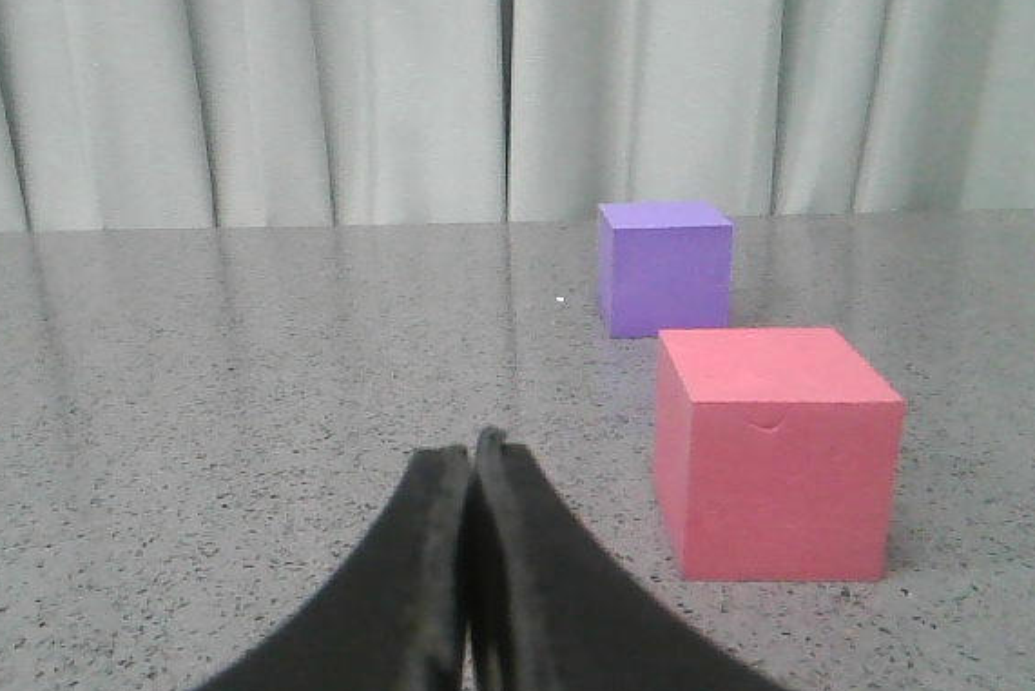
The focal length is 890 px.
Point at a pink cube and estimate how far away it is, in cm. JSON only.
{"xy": [780, 425], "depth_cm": 25.8}
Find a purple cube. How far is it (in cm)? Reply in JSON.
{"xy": [667, 253], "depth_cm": 45.3}
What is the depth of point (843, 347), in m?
0.290
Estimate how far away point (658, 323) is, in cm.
46.5
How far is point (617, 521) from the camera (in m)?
0.308
